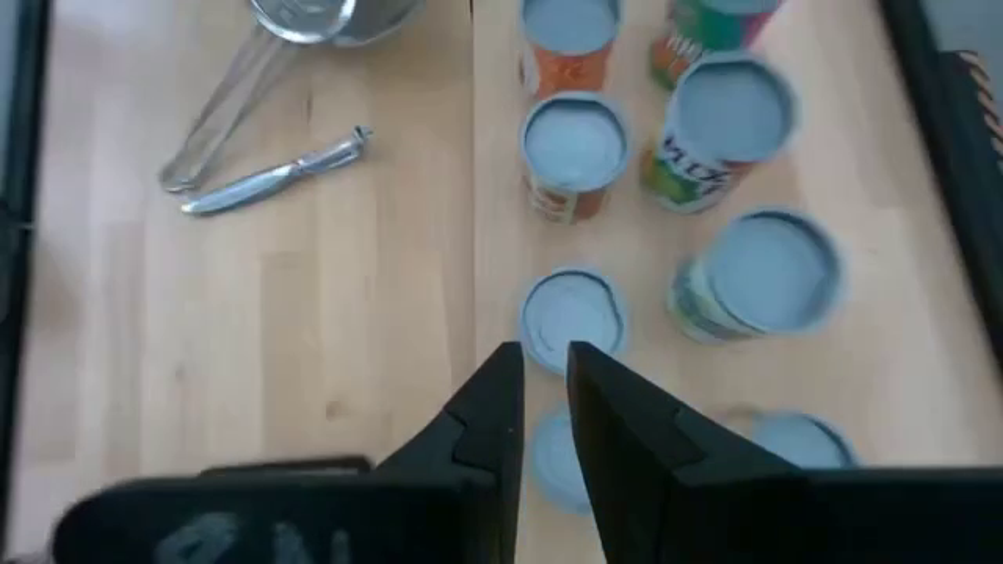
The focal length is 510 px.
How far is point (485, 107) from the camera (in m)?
0.364
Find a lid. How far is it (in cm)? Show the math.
Location: (774, 265)
Opposite edges: (709, 271), (842, 271)
Apparent size = 842 - 709 = 133 px
Actual size ≈ 6.4 cm
Depth = focal length × actual size / apparent size = 510 × 6.4 / 133 = 24.5 cm
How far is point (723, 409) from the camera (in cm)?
31.1
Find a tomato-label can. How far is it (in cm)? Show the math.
Location: (569, 25)
Opposite edges: (524, 50), (610, 50)
Apparent size = 610 - 524 = 86 px
Actual size ≈ 5.3 cm
Depth = focal length × actual size / apparent size = 510 × 5.3 / 86 = 31.4 cm
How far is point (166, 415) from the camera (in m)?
0.372
